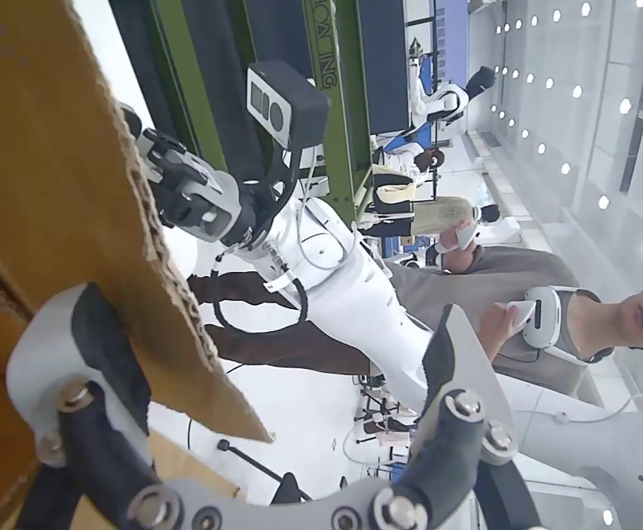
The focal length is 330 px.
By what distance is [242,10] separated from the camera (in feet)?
3.129

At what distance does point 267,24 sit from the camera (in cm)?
97.1

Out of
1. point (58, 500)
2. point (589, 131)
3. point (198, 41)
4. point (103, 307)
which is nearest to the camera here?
point (58, 500)

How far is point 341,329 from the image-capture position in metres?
0.433

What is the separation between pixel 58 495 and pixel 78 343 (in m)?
0.035

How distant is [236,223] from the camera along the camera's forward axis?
0.266 m

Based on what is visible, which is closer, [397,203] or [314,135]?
[314,135]

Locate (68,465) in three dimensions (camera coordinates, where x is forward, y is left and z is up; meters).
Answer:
(0.060, 0.054, -0.043)

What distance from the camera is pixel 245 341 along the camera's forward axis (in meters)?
1.226

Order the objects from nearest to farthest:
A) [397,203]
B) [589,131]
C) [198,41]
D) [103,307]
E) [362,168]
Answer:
[103,307] < [198,41] < [362,168] < [397,203] < [589,131]

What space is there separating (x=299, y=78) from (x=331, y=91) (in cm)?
52.4

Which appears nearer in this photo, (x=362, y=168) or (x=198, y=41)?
(x=198, y=41)

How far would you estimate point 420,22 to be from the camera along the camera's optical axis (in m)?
4.347

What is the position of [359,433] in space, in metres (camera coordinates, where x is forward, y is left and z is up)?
(4.110, -0.497, -2.153)

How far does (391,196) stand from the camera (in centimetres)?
269.7

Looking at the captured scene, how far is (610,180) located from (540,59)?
9.004 feet

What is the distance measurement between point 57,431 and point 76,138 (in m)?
0.071

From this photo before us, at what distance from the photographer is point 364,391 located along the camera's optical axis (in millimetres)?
4557

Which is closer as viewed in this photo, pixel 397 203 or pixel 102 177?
pixel 102 177

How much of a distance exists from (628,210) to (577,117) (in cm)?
177.3

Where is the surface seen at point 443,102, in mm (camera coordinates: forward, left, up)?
(3132, -1079, 1442)

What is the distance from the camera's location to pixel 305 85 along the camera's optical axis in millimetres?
228

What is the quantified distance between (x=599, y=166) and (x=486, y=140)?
231.3 cm
